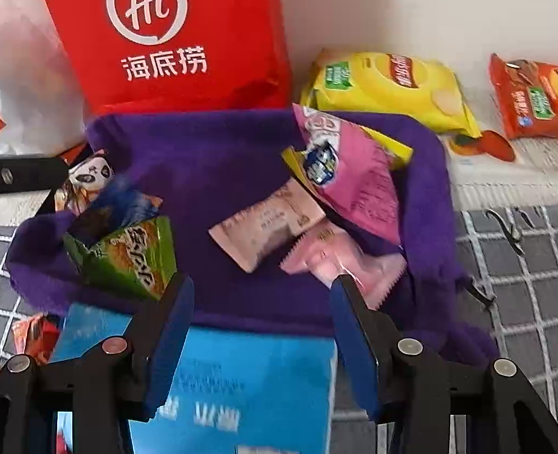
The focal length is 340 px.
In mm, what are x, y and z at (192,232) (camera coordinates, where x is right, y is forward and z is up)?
(-69, 263, -5)

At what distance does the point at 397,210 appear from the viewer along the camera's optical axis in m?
0.23

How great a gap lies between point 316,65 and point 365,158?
0.589ft

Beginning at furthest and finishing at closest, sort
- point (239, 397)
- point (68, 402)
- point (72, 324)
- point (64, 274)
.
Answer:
point (64, 274), point (72, 324), point (239, 397), point (68, 402)

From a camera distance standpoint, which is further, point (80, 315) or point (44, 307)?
point (44, 307)

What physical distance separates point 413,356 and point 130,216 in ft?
0.69

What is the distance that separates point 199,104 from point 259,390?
10.88 inches

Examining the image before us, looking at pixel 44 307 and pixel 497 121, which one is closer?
pixel 44 307

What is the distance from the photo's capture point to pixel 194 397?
5.28 inches

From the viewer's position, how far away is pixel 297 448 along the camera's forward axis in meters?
0.12

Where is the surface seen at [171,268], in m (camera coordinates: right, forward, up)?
(-0.077, 0.231, -0.030)

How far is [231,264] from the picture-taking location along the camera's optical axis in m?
0.24

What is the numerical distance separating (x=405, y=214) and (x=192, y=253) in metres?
0.16

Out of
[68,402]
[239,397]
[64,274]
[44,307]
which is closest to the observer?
[68,402]

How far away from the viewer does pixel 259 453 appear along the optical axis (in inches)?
4.67

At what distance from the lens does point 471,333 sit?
0.17 metres

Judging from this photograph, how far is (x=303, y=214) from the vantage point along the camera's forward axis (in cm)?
24.4

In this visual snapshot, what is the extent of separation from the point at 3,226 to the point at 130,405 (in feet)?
1.13

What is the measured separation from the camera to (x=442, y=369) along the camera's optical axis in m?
0.07

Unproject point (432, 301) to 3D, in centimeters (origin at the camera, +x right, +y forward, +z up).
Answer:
(8.8, 17.7, -4.4)

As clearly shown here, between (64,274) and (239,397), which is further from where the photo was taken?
(64,274)

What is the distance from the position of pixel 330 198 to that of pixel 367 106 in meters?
0.13

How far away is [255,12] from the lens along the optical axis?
23.7 cm
